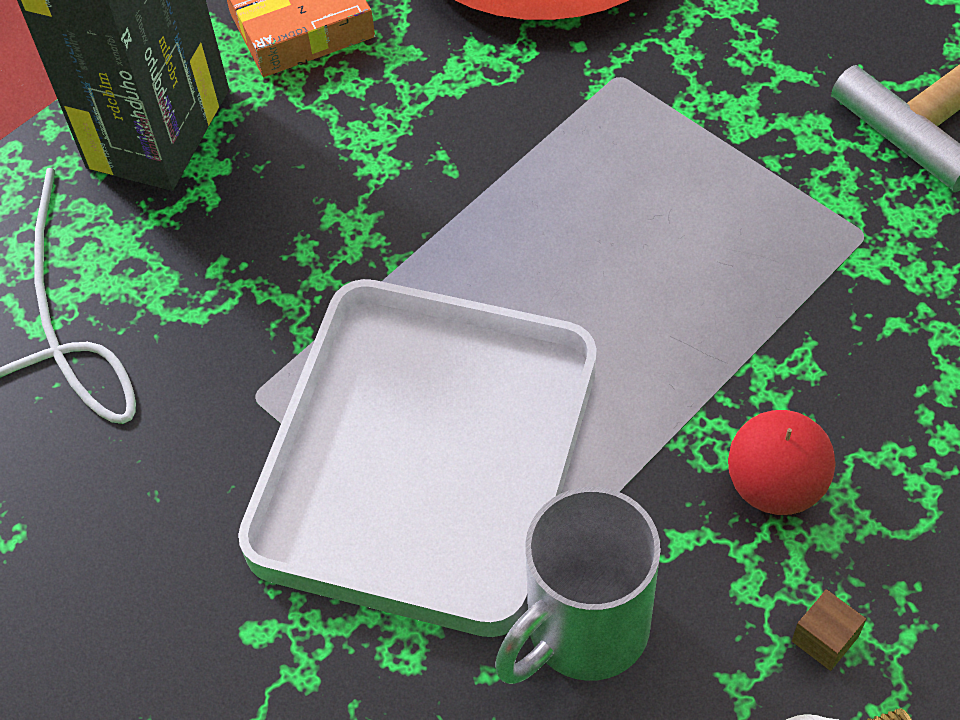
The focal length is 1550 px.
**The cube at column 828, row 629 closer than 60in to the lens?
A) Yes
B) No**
A) Yes

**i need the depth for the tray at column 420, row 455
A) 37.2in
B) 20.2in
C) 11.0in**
A) 37.2in

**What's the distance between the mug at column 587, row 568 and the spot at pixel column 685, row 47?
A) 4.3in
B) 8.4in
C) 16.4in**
C) 16.4in

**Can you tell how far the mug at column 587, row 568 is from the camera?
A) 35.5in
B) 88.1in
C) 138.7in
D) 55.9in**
A) 35.5in

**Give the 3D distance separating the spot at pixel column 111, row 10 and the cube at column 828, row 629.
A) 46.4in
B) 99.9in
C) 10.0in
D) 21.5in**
D) 21.5in

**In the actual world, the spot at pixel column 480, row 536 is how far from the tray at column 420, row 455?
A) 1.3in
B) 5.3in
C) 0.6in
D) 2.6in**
D) 2.6in

